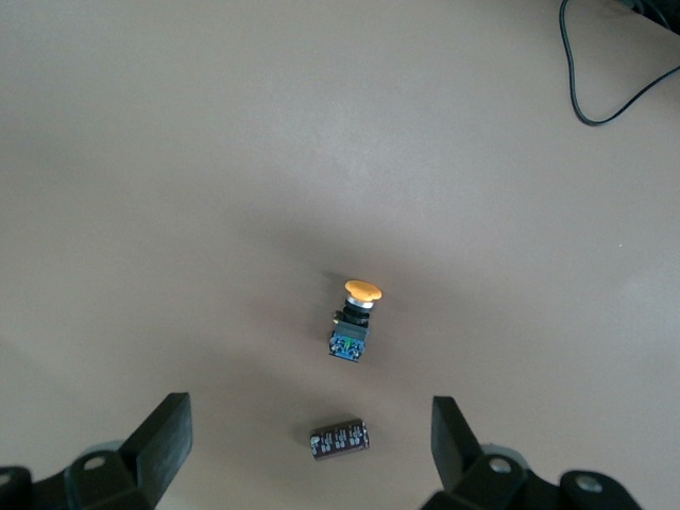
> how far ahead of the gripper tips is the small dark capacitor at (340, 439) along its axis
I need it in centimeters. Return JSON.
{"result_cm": 26.7}
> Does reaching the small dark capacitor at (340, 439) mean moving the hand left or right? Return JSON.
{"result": "right"}
